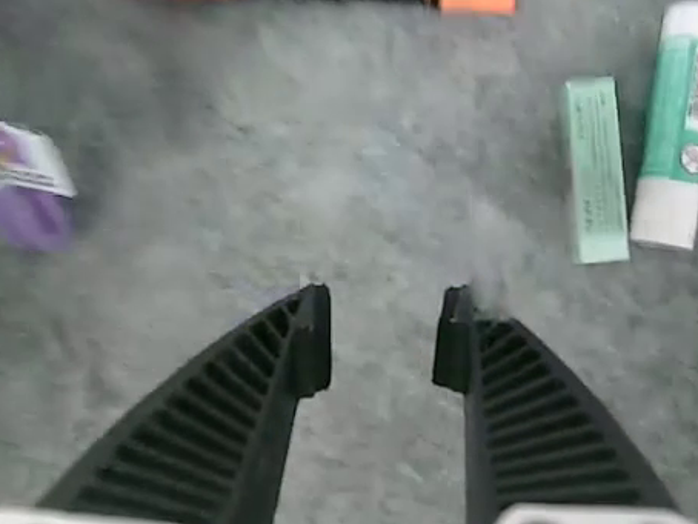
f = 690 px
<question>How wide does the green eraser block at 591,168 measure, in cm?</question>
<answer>1.8 cm.</answer>
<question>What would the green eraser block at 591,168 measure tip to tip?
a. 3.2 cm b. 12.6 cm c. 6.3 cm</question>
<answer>c</answer>
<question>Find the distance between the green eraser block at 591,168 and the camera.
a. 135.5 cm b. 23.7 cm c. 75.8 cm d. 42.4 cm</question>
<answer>b</answer>
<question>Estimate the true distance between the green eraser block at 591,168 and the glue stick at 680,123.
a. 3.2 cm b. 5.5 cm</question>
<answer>a</answer>
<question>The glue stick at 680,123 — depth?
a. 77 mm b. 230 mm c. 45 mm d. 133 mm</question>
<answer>b</answer>
